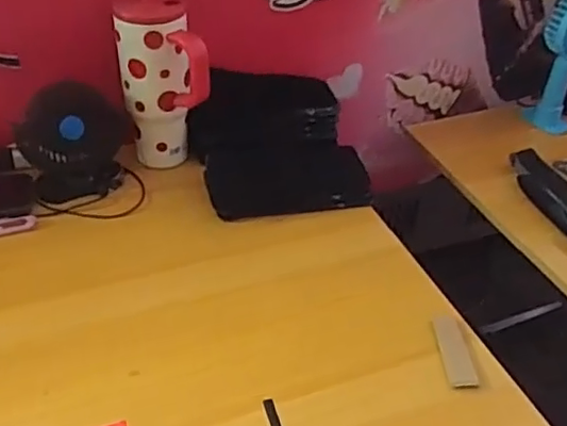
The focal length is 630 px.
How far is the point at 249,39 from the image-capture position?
866 mm

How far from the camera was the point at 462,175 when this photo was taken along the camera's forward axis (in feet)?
3.082

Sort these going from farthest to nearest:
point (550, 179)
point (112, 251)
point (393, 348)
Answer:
point (550, 179), point (112, 251), point (393, 348)

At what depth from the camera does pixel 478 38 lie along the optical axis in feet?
3.282

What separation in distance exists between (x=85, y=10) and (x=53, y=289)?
1.172 ft

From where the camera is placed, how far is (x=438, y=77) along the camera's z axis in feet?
3.401

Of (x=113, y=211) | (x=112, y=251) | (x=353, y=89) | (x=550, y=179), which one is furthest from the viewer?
(x=353, y=89)

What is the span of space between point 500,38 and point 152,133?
591 mm

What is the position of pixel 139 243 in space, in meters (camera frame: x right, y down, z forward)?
(-0.161, 0.034, 0.700)

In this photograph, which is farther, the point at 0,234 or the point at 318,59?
the point at 318,59

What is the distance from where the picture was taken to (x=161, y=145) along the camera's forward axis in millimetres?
829

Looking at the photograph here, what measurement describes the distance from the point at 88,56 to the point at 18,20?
92mm

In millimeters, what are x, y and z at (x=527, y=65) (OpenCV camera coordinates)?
(411, -249, 1063)

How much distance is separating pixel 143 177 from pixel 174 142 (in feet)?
0.209

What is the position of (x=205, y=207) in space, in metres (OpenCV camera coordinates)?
(-0.095, -0.007, 0.764)

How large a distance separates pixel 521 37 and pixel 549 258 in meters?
0.414

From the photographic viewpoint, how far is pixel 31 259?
0.667 m

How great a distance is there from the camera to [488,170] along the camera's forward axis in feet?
3.090

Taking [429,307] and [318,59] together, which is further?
[318,59]

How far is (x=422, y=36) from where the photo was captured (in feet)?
3.192

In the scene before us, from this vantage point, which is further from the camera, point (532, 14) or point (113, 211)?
point (532, 14)

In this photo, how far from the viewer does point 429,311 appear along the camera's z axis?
2.111 ft

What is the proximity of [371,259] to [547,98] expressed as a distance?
0.537m
